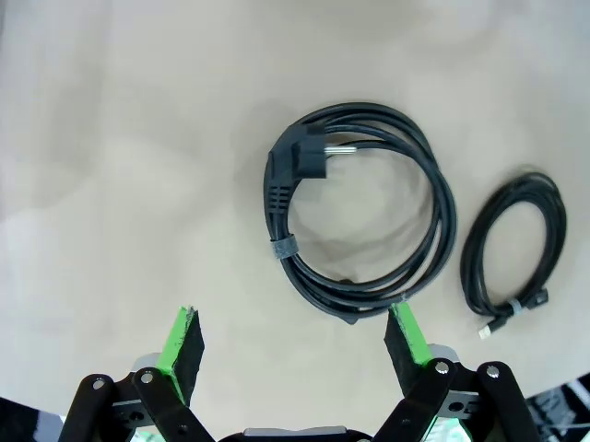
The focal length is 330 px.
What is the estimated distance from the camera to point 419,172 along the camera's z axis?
10.10 inches

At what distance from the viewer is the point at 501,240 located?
0.29 m

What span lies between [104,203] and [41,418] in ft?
6.58

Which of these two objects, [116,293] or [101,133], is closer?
[101,133]

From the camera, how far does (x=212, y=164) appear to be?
0.24 meters

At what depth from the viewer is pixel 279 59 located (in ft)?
0.72

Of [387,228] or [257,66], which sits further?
[387,228]

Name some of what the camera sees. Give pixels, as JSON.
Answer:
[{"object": "power cable", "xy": [300, 169]}]

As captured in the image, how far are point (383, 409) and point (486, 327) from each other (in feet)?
0.51

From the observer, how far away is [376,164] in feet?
0.82

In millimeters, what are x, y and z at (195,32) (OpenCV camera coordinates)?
(-70, -139, 204)

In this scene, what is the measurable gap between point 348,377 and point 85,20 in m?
0.41

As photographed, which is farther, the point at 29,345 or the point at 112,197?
the point at 29,345

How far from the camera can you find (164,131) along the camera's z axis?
225mm

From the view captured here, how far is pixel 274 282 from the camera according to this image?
274 millimetres

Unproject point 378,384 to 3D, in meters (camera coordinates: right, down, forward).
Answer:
(0.093, 0.173, 0.331)

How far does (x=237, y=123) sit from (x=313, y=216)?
9.1cm

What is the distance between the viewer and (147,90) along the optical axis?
214mm
